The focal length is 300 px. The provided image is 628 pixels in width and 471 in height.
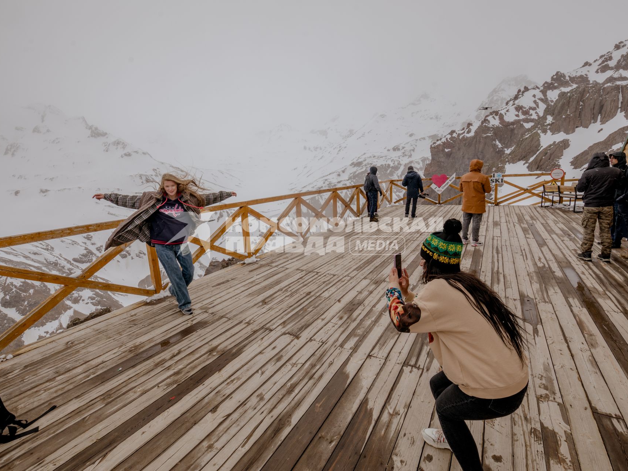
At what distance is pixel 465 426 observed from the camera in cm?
148

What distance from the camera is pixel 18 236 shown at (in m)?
2.73

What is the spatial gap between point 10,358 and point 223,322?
2.06 metres

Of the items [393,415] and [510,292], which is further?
[510,292]

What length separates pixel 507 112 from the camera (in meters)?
62.3

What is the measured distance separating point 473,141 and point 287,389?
7269 centimetres

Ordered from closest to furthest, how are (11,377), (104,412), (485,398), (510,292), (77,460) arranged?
1. (485,398)
2. (77,460)
3. (104,412)
4. (11,377)
5. (510,292)

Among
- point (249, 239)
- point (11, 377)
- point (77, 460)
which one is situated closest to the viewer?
point (77, 460)

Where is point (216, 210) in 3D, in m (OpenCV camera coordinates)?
(-1.53, -0.39, 4.51)

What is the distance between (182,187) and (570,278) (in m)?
5.52

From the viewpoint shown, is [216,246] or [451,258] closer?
[451,258]

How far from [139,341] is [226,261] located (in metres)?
5.60

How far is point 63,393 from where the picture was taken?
7.64 feet

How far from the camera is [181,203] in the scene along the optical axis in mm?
3495

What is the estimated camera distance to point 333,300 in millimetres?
3926

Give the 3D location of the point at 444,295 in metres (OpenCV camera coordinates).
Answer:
(0.57, 0.27, 1.33)

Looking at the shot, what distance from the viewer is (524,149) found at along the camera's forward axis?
2095 inches

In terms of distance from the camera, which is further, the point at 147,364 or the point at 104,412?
the point at 147,364

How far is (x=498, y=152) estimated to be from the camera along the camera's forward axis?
5984 centimetres

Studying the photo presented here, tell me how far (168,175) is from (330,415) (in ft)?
9.85

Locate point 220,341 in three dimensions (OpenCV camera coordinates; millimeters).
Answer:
(-979, 1103, 3015)

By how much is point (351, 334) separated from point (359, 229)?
565 centimetres

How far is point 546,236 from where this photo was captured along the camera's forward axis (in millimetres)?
7000
